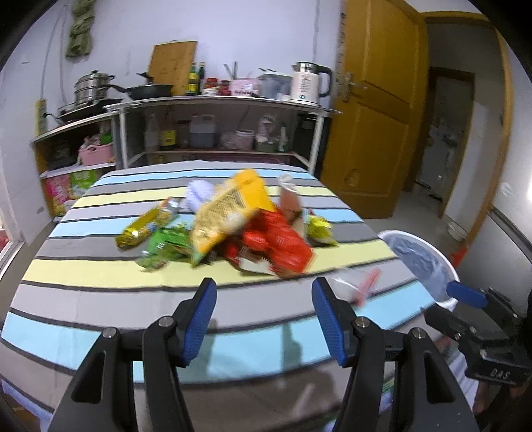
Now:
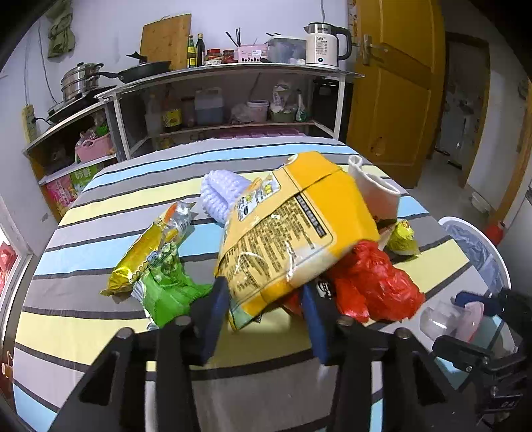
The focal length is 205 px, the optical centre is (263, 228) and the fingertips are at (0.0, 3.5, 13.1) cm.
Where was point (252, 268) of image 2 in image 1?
[205, 227]
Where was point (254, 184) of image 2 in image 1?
[218, 188]
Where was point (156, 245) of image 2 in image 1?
[154, 220]
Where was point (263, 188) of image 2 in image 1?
[221, 189]
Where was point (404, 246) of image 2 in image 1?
[320, 234]
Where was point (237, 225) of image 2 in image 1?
[203, 207]
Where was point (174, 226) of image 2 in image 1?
[167, 211]
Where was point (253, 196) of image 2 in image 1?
[215, 193]
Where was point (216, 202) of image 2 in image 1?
[195, 201]
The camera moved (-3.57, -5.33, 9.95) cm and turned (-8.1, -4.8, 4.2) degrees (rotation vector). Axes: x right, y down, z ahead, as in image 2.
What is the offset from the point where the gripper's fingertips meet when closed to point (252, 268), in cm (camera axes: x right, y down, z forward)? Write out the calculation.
Match in image 1: (205, 227)
Lens distortion: small
With the camera's turn undone = (205, 227) rotated by (8.1, 4.8, -4.2) degrees = (222, 202)
Disparity in y = 202 - 268 = -66 px
Pixels from centre = 202 - 228 = -26 px
Depth = (focal length * move down - pixels from centre * move ahead) / disparity = (205 * (-5.33) - (-26) * 9.95) / (-66) = (-1092.65 - (-258.7)) / (-66) = -833.95 / (-66) = 12.6 cm
Right of the camera = (x - centre x) * depth / focal length = (252 - 263) * 12.6 / 205 = -0.7 cm
Down from the camera = (y - centre y) * depth / focal length = (268 - 228) * 12.6 / 205 = 2.5 cm
From the fingertips = (right, down, depth) - fingertips = (-0.7, 2.5, 12.6) - (0.0, 3.5, 13.1) = (-0.7, -1.0, -0.5) cm
Would closing now pinch that exact spot? maybe
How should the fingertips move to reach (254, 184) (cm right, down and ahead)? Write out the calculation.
Match in image 1: (218, 188)
Lens distortion: small
With the camera's turn undone = (218, 188) rotated by (8.1, 4.8, -4.2) degrees = (230, 161)
Disparity in x = 230 - 254 = -24 px
Pixels from centre = 230 - 263 = -33 px
Depth = (focal length * move right - pixels from centre * move ahead) / disparity = (205 * (-3.57) - (-33) * 9.95) / (-24) = (-731.85 - (-328.35)) / (-24) = -403.5 / (-24) = 16.8 cm
Right of the camera = (x - centre x) * depth / focal length = (254 - 263) * 16.8 / 205 = -0.7 cm
Down from the camera = (y - centre y) * depth / focal length = (184 - 228) * 16.8 / 205 = -3.6 cm
From the fingertips = (right, down, depth) - fingertips = (-0.7, -3.6, 16.8) - (0.0, 3.5, 13.1) = (-0.7, -7.1, 3.7) cm
Would closing now pinch that exact spot? no
